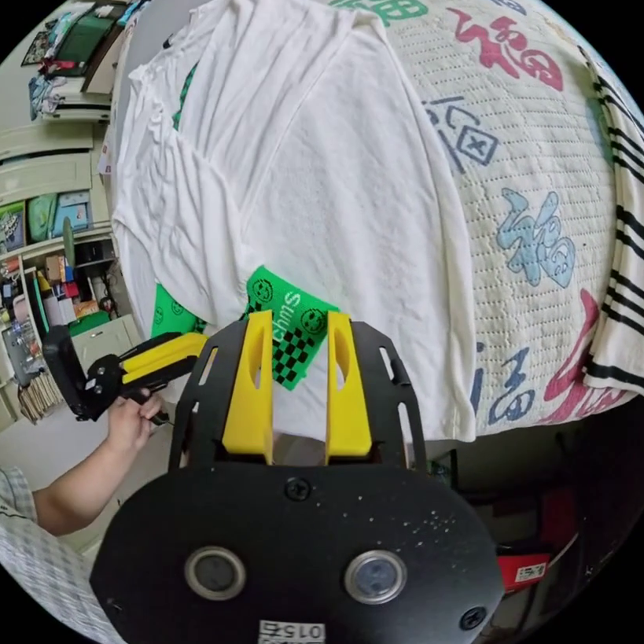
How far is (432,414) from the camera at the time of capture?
0.648 feet

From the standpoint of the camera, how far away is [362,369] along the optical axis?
86 mm

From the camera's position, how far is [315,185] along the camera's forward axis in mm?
164

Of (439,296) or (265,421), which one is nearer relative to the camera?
(265,421)

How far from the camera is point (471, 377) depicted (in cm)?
17.7

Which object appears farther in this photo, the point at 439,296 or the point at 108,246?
the point at 108,246

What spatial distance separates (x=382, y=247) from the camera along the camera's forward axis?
16.8cm

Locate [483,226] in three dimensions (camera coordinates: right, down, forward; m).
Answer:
(0.127, -0.072, 0.137)

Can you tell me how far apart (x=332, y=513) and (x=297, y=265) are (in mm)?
182

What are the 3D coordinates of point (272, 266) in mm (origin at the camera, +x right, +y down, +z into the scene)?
(-47, -53, 203)

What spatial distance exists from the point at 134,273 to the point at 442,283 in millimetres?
502

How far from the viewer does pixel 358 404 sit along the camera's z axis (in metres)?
0.073

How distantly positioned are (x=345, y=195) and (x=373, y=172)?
0.029 meters

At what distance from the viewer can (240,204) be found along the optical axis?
0.627 feet

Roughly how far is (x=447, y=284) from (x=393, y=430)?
5.70 inches

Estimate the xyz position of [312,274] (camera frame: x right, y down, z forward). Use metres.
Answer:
(-0.008, -0.041, 0.192)

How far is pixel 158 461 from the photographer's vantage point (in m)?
1.525

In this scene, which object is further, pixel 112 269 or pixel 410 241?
pixel 112 269

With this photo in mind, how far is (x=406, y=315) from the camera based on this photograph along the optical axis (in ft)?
0.593

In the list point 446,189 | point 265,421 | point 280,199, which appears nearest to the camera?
point 265,421

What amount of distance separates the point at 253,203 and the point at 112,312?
8.214 ft

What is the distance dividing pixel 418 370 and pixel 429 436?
3.15 inches

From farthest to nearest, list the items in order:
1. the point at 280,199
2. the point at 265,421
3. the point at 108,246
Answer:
1. the point at 108,246
2. the point at 280,199
3. the point at 265,421
